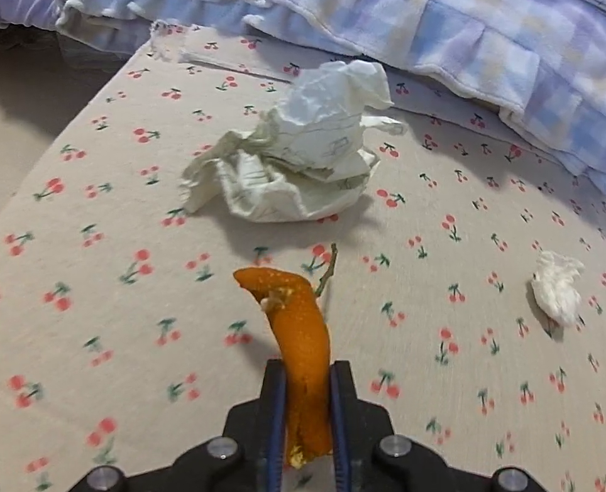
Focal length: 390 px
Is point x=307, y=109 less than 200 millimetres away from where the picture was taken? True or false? True.
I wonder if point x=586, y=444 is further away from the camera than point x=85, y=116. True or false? False.
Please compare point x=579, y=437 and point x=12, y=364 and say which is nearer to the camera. point x=12, y=364
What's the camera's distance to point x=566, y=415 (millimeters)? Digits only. 166
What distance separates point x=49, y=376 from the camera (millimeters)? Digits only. 128
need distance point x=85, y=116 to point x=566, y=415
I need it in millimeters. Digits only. 347
